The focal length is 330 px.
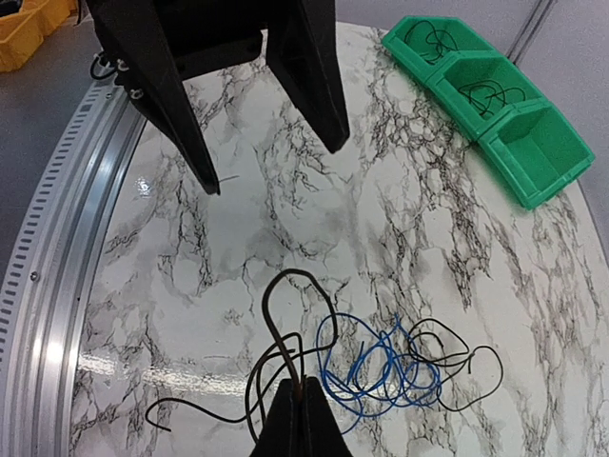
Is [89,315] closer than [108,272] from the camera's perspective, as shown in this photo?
Yes

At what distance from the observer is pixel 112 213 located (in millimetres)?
318

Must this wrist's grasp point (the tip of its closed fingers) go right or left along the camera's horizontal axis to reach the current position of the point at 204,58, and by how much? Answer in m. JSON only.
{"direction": "left", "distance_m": 0.047}

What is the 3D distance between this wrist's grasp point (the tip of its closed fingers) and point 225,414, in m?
0.192

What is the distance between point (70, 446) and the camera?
7.97 inches

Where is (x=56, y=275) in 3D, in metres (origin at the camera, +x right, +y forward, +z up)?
(-0.251, 0.278, -0.052)

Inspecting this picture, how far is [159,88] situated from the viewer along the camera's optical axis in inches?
3.69

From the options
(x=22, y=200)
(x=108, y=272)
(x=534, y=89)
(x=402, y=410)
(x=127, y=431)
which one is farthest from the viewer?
(x=534, y=89)

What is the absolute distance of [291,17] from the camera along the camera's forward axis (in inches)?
4.70

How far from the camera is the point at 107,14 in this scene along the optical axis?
8.0cm

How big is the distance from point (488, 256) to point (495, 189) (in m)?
0.109

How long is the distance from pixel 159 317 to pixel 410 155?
0.346 m

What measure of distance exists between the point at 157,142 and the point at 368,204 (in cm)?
26.1

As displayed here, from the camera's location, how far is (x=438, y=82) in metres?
0.426

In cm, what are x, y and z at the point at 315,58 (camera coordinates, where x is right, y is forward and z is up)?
(0.7, 11.2, 6.3)

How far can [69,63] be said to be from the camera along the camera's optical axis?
1.452 feet

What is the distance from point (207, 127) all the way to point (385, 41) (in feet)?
1.094

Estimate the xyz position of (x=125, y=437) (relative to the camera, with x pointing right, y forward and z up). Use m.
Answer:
(-0.149, 0.217, -0.184)

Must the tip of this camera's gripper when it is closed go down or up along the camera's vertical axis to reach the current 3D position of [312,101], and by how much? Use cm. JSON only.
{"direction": "up", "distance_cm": 10.3}

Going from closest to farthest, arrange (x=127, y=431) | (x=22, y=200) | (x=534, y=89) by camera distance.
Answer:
(x=127, y=431)
(x=22, y=200)
(x=534, y=89)

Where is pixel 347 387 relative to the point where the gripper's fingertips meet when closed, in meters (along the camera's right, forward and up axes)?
(0.044, 0.169, -0.090)

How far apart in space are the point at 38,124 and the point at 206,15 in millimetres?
426

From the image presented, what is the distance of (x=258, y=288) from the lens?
0.298 metres

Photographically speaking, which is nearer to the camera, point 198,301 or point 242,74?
point 198,301

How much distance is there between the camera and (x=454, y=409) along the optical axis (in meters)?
0.257

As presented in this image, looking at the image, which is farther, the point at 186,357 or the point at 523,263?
the point at 523,263

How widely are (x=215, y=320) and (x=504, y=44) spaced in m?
0.851
